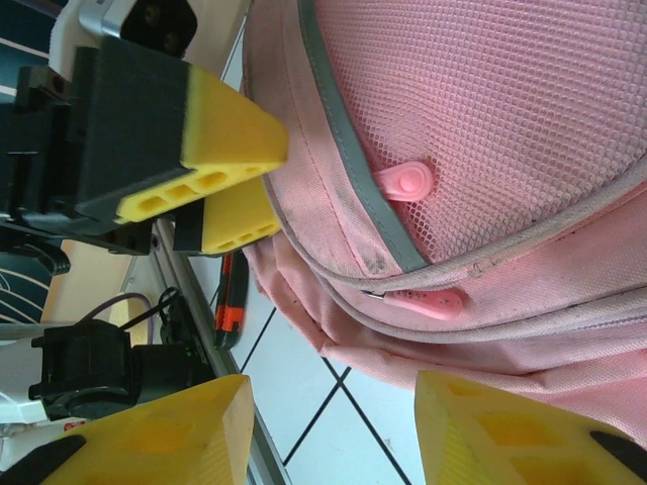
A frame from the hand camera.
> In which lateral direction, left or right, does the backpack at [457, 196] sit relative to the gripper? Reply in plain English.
Right, no doubt.
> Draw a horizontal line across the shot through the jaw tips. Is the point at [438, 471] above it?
No.
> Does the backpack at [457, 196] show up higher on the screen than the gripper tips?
Yes.
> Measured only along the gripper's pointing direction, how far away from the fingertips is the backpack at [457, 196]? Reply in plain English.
That'd be 0.055 meters.
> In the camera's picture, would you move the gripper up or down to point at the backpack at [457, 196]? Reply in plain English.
Go up to aim at the backpack at [457, 196].
